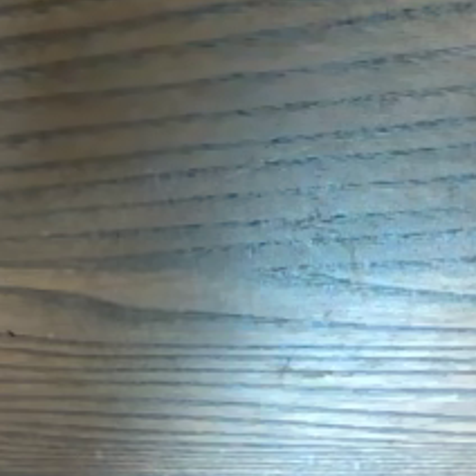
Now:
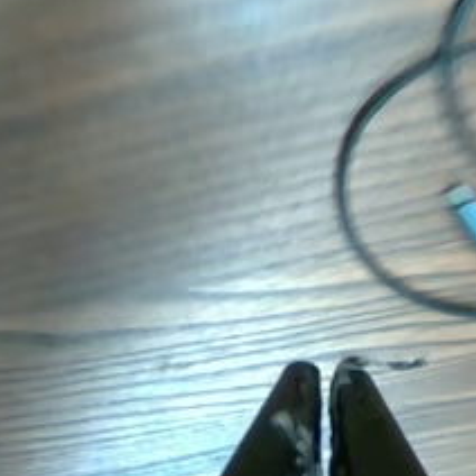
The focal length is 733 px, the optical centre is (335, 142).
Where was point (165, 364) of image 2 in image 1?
[284, 368]
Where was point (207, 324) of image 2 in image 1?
[357, 326]
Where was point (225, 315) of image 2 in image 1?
[387, 318]
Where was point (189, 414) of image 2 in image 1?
[313, 432]
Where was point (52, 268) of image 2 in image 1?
[120, 213]
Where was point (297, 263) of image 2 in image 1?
out of view
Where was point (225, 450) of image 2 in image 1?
out of view
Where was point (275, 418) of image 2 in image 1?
on the gripper
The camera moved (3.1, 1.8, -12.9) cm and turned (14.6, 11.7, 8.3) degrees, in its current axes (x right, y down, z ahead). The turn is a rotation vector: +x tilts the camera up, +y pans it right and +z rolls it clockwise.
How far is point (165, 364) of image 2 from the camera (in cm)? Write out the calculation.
Same point in image 1: (284, 368)
Lens distortion: small
With the camera's turn undone = (284, 368) rotated by (-14.6, -11.7, -8.3) degrees = (167, 626)
Shift in y = 626 - 364 = 262 px
Pixels from centre = 626 - 142 = 484 px
Depth = (focal length * move down - pixels from centre * move ahead) / shift = (733 * 1.8 - 484 * (-12.9)) / 262 = (1319.4 - (-6243.6)) / 262 = 7563 / 262 = 28.9 cm
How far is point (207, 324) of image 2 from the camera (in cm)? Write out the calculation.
Same point in image 1: (357, 326)
Lens distortion: small
With the camera's turn undone = (357, 326) rotated by (-14.6, -11.7, -8.3) degrees = (244, 552)
Shift in y = 552 - 324 = 228 px
Pixels from centre = 552 - 142 = 410 px
Depth = (focal length * move down - pixels from centre * move ahead) / shift = (733 * 1.8 - 410 * (-12.9)) / 228 = (1319.4 - (-5289)) / 228 = 6608.4 / 228 = 29.0 cm
